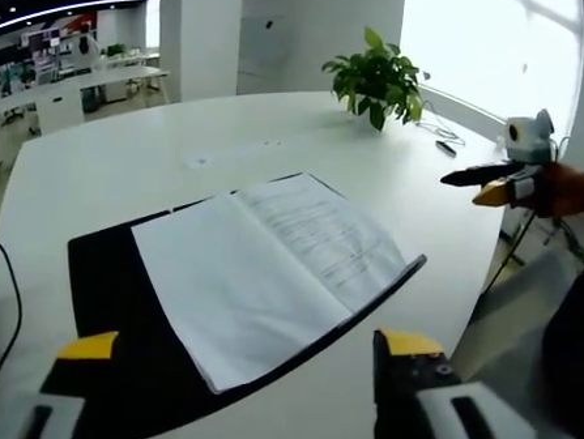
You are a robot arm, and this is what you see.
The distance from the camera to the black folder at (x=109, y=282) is 11.4 inches.
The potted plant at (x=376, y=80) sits 33.7 inches from the camera.
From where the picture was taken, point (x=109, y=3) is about 158.5 inches away.
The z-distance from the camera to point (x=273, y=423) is 8.0 inches.
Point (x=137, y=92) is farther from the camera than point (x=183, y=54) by 74.3 inches.
